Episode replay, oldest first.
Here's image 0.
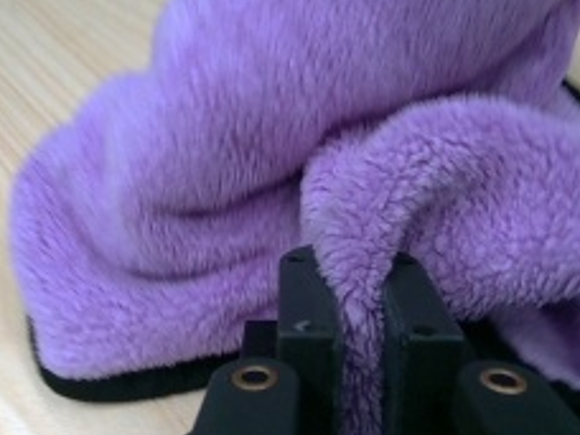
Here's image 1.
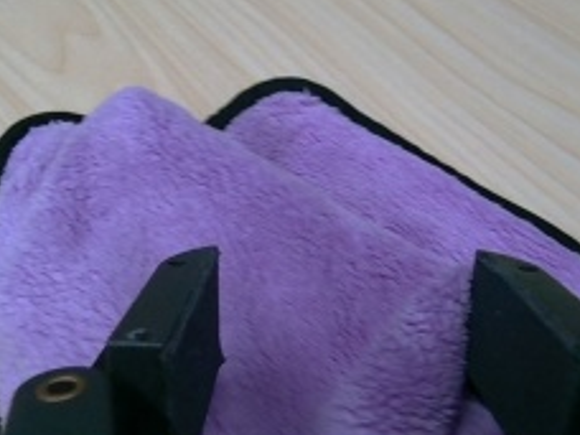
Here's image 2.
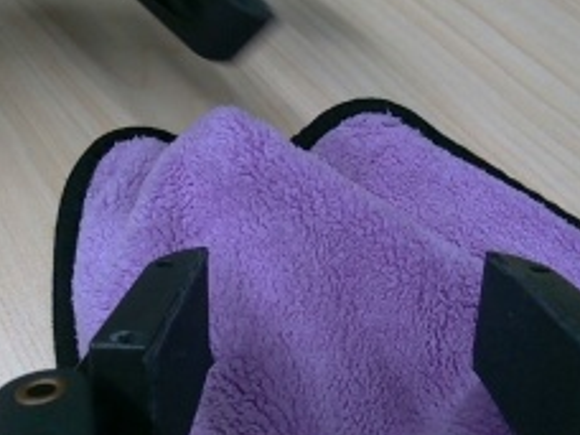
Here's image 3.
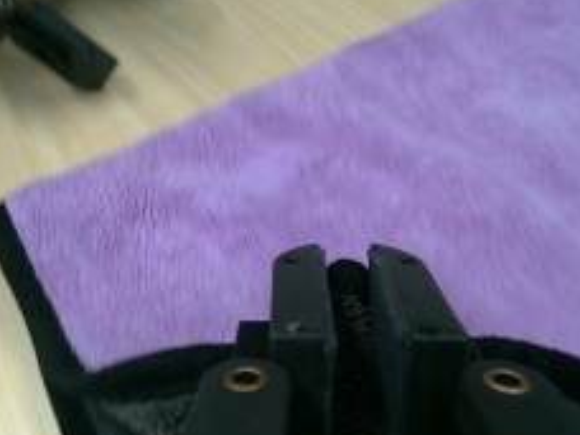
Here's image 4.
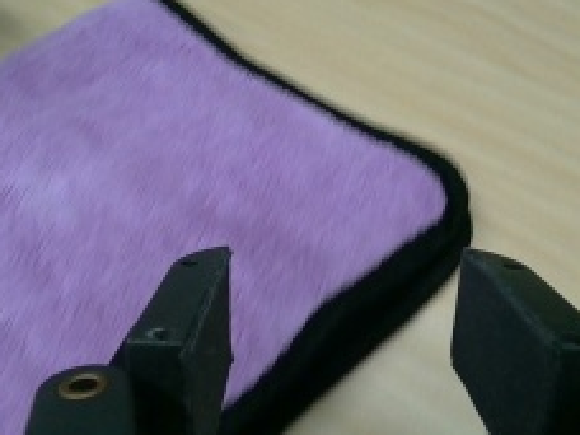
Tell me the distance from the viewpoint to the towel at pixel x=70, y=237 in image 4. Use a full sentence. The towel at pixel x=70, y=237 in image 4 has a depth from the camera of 187 millimeters.
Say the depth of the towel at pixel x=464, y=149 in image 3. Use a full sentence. The picture puts the towel at pixel x=464, y=149 in image 3 at a depth of 201 millimeters.
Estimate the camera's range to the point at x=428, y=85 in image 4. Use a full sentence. In camera coordinates, the point at x=428, y=85 in image 4 has a depth of 243 millimeters.
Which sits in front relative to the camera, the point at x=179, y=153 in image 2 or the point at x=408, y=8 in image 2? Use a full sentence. The point at x=179, y=153 in image 2 and the point at x=408, y=8 in image 2 differ in depth, and the closer of them is the point at x=179, y=153 in image 2.
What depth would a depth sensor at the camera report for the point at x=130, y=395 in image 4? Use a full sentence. The distance between the lens and the point at x=130, y=395 in image 4 is 67 millimeters.
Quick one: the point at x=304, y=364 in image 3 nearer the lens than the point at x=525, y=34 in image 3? Yes.
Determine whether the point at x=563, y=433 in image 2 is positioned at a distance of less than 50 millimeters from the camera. No.
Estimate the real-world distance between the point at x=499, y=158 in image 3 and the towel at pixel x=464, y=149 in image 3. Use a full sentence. The distance of the point at x=499, y=158 in image 3 from the towel at pixel x=464, y=149 in image 3 is about 13 millimeters.
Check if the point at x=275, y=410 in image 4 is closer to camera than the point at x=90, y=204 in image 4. Yes.
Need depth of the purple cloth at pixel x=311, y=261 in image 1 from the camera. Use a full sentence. From the lens, the purple cloth at pixel x=311, y=261 in image 1 is about 141 millimeters away.
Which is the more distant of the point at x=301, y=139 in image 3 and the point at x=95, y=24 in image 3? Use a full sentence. Checking the point at x=301, y=139 in image 3 against the point at x=95, y=24 in image 3, the farther from the camera turns out to be the point at x=95, y=24 in image 3.
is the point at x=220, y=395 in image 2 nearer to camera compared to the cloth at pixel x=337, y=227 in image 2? Yes.
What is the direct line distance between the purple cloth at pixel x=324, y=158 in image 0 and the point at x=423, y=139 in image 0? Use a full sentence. The point at x=423, y=139 in image 0 lies at a distance from the purple cloth at pixel x=324, y=158 in image 0 of about 19 millimeters.
